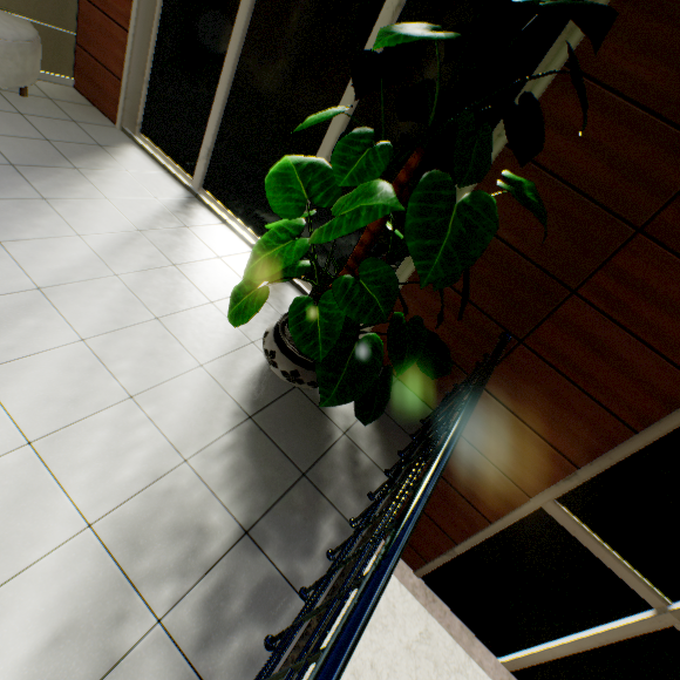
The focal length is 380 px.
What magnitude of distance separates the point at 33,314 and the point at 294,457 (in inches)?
71.1

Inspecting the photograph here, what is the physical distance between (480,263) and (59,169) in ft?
12.4

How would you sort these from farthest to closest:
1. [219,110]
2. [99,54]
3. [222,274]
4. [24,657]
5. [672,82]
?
[99,54] → [219,110] → [222,274] → [672,82] → [24,657]

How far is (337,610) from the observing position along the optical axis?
3.89 feet

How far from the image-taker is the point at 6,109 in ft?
11.8

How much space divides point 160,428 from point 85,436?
0.35 metres

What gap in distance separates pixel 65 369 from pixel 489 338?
2.88 metres

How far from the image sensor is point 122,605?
1530mm

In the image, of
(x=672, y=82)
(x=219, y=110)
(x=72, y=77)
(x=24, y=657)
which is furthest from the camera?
(x=72, y=77)

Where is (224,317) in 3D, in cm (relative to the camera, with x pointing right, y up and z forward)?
(-94, 19, 301)

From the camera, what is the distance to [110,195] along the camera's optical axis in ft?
11.3

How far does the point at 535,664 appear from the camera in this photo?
3922 mm

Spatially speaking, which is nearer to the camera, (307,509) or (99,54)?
(307,509)

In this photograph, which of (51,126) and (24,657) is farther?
(51,126)

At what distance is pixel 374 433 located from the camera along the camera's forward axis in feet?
9.53

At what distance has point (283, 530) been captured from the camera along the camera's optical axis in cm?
205

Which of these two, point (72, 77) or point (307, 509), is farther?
point (72, 77)

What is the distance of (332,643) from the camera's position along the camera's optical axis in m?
0.92

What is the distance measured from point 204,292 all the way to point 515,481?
3.08m

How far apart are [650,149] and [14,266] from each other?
13.0 ft

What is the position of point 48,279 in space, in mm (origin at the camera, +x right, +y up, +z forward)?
(-1937, 404, 2446)

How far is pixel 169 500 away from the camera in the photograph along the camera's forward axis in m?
1.88

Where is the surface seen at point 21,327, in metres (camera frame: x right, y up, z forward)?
(-1.84, 0.07, 2.13)
